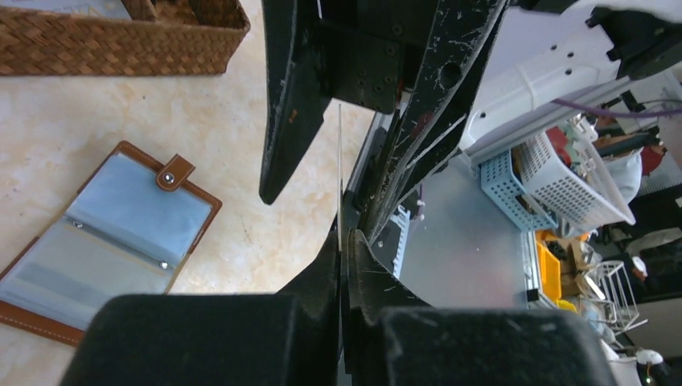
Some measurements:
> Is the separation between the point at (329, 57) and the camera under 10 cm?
No.
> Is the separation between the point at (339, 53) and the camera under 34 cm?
Yes.
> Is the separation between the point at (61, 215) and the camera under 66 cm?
Yes.
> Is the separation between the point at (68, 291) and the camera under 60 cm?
Yes.
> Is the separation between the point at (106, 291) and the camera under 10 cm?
No.
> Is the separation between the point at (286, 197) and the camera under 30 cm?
No.
